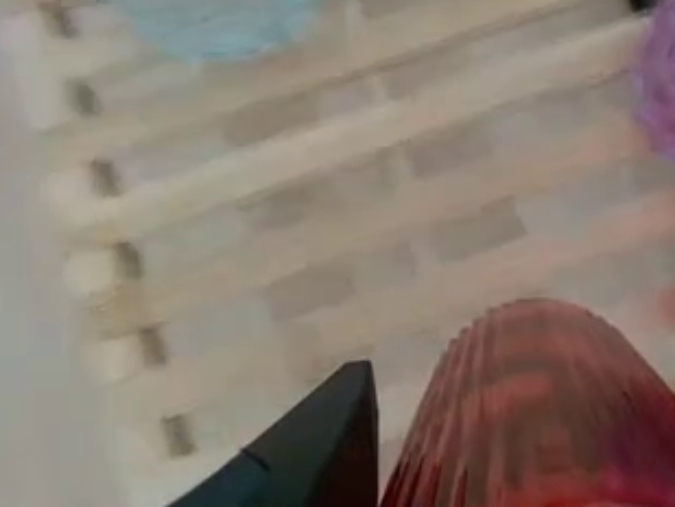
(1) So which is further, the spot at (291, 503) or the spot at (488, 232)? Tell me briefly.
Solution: My answer is the spot at (488, 232).
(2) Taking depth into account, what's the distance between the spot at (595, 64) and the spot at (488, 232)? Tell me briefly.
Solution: ~6.5 cm
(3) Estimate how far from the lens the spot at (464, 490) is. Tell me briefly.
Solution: The spot at (464, 490) sits about 7.1 cm away.
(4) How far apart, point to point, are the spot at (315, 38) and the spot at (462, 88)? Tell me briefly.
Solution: That's roughly 5.0 cm.
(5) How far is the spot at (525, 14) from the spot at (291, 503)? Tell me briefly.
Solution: My estimate is 19.9 cm.
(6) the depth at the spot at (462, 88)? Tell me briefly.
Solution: I'd say 22.2 cm.
